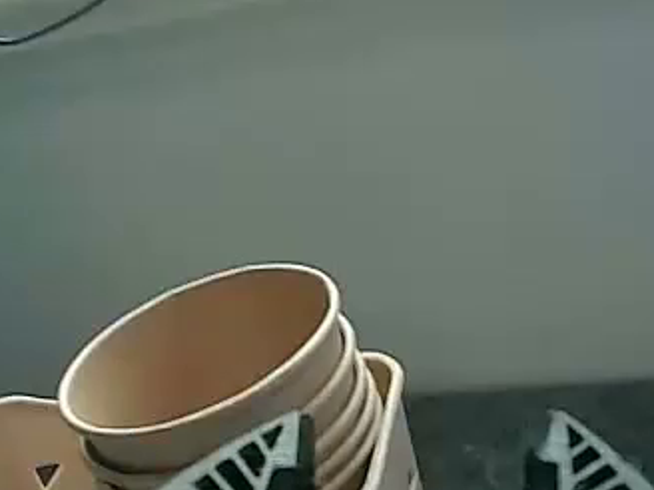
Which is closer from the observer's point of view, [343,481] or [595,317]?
[343,481]

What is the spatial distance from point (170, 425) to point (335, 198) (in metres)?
0.289

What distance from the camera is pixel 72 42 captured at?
1.562 ft

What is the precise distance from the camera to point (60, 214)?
0.535m

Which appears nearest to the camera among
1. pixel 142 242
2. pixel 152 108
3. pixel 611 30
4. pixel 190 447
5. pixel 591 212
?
pixel 190 447

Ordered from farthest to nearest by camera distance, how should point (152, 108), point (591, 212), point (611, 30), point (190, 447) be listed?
point (152, 108)
point (591, 212)
point (611, 30)
point (190, 447)

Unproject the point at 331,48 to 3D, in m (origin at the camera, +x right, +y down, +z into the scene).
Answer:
(0.003, -0.095, 0.437)

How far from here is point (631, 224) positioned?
17.22 inches

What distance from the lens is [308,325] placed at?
0.254 m

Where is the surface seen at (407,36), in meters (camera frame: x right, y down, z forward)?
(0.038, -0.098, 0.423)

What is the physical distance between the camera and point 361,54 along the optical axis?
434 millimetres

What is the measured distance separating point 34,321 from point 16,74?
166 mm

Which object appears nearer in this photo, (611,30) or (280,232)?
(611,30)

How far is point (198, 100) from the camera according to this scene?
0.473m

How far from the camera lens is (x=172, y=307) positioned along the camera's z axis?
0.263 meters

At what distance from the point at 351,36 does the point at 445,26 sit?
0.045 metres

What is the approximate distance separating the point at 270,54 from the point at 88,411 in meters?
0.259

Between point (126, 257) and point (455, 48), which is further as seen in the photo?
point (126, 257)

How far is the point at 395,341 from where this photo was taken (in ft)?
1.677

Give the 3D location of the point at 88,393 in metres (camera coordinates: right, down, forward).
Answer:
(-0.062, 0.039, 0.237)

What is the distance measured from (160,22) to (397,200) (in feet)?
0.478

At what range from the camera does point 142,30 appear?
18.17 inches

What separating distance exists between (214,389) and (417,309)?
242mm
